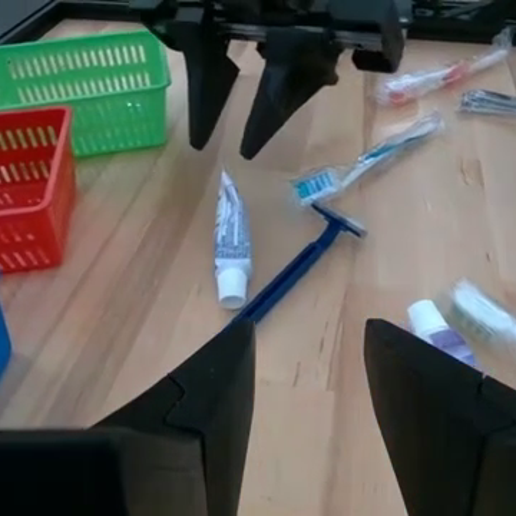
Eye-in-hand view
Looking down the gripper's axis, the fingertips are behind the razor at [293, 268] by 0.17 meters.
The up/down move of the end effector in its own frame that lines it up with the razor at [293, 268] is 0.05 meters down.
